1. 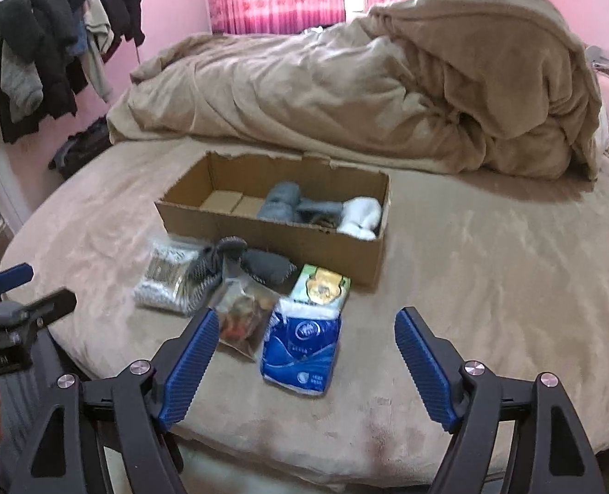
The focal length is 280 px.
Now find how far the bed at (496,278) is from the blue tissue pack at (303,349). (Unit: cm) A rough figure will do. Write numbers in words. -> Twenty-four centimetres
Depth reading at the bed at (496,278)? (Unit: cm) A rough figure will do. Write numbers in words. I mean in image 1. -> Twenty-eight centimetres
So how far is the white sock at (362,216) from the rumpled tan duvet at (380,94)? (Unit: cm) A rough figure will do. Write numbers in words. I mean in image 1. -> Twenty-five centimetres
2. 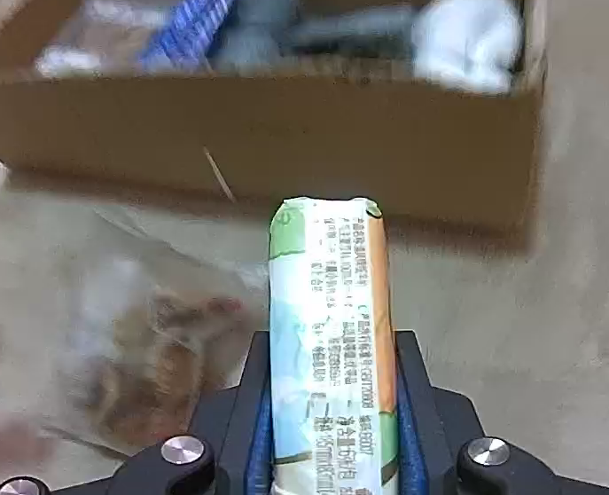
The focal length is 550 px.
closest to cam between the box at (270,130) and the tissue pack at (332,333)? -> The tissue pack
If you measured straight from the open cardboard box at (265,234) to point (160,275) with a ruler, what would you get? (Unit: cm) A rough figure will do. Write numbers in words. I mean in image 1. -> Twelve centimetres
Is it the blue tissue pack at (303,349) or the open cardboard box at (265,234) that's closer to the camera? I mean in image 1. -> The blue tissue pack
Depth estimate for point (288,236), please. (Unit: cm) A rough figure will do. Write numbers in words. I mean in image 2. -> Ten centimetres
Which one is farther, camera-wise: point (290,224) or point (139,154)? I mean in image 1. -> Point (139,154)
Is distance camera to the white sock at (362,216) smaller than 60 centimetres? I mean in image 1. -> Yes
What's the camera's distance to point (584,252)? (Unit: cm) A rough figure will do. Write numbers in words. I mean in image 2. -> Eighteen centimetres
